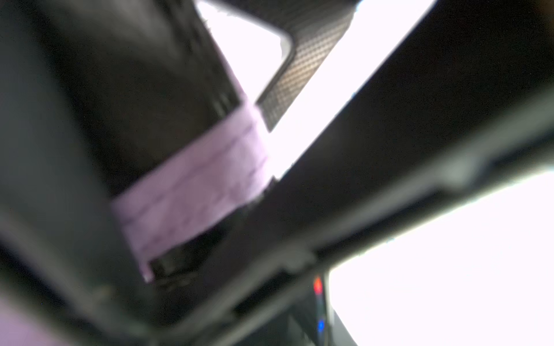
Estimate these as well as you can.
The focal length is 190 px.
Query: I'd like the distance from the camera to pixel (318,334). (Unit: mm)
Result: About 244 mm from the camera.
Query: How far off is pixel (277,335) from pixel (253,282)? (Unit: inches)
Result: My estimate is 2.0 in.
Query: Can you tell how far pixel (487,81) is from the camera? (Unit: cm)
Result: The depth is 2.4 cm.
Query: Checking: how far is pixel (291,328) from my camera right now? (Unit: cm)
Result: It's about 6.2 cm away.
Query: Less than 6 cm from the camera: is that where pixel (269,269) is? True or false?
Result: true
